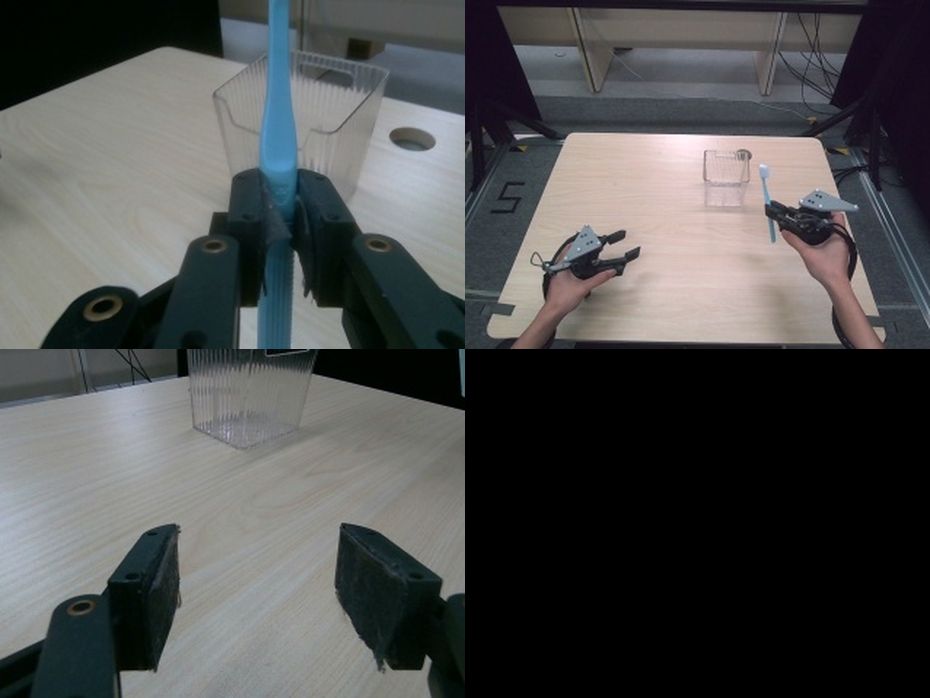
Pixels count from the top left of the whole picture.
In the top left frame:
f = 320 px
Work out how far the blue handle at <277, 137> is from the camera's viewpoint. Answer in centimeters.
8.2 centimeters.
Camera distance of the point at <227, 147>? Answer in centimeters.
27.6 centimeters.
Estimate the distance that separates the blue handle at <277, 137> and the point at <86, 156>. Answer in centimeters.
36.1 centimeters.
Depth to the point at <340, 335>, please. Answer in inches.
8.0 inches.
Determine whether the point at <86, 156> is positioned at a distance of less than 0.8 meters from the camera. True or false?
True.
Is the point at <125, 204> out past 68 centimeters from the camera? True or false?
False.
